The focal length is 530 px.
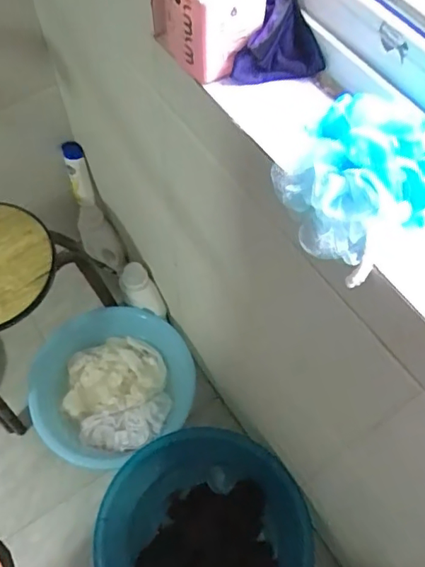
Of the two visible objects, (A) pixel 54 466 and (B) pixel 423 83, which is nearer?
(B) pixel 423 83

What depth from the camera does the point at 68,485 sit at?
1.227 meters

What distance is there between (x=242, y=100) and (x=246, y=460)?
0.855 meters

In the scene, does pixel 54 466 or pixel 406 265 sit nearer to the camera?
pixel 406 265

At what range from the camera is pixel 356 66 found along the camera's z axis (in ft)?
1.739

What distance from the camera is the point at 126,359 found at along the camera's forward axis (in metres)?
1.317

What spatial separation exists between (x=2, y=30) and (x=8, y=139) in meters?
0.238

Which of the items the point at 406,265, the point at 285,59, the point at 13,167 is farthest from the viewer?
the point at 13,167

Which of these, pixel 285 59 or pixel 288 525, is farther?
pixel 288 525

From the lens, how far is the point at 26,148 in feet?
3.784

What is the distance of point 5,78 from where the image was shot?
1.014m

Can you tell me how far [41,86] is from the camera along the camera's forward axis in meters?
1.067

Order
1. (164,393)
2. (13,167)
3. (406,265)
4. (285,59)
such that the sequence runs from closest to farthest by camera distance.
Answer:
(406,265)
(285,59)
(13,167)
(164,393)

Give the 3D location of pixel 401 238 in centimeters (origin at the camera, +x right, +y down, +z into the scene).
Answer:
(15.8, -3.8, 45.3)

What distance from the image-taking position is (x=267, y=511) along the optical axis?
1136mm

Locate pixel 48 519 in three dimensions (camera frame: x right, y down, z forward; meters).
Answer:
(-0.379, 0.544, 1.209)

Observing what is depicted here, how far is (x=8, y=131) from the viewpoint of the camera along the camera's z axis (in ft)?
3.639

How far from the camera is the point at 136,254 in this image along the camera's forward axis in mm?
1368

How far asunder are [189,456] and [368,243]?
847mm

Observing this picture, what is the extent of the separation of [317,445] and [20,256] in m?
0.718

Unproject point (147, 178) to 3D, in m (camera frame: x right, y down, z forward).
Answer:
(-0.156, -0.249, 1.270)

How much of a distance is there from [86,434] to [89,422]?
0.028 metres

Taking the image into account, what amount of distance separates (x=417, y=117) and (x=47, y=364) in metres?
1.101
